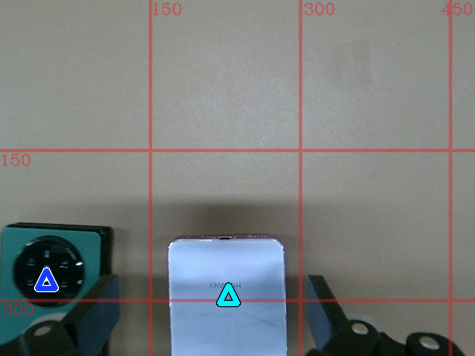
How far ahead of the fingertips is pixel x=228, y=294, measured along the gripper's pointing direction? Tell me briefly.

1.8 cm.

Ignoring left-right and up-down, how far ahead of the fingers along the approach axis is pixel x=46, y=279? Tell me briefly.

3.9 cm in the pointing direction.

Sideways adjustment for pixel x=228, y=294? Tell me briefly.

Looks like 0.8 cm right.

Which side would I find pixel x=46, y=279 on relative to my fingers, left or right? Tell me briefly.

Pixel x=46, y=279? left.

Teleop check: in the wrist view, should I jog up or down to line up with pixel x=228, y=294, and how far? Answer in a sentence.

I'd say 1.6 cm down.

